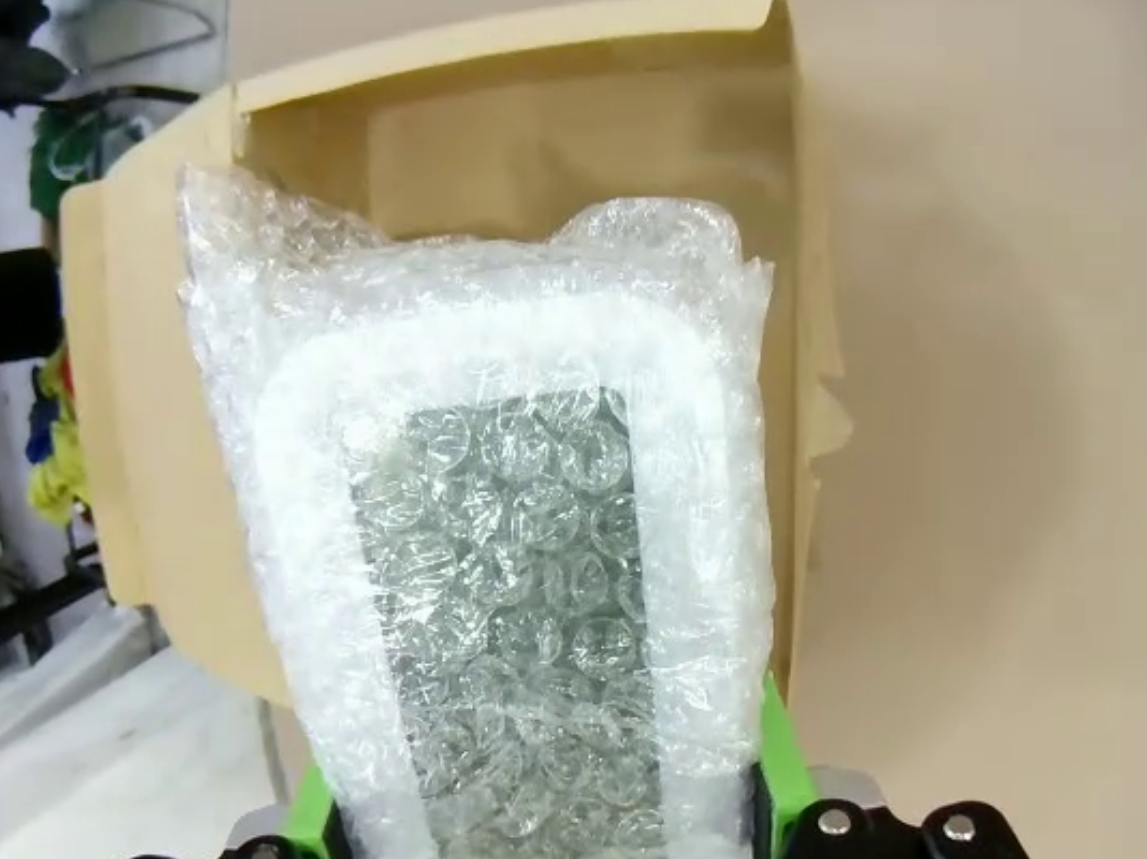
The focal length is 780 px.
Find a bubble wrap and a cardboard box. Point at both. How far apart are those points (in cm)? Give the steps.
Bubble wrap: at (490, 445), depth ≈ 10.1 cm
Cardboard box: at (490, 125), depth ≈ 28.6 cm
Offset across the image ≈ 14.4 cm
Depth offset = 28.6 - 10.1 = 18.5 cm
Straight-line distance = √(offset across the image² + depth offset²) = √(14.4² + 18.5²) = 23.4 cm
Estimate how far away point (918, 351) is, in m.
0.261
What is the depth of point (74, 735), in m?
1.294
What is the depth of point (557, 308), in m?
0.097
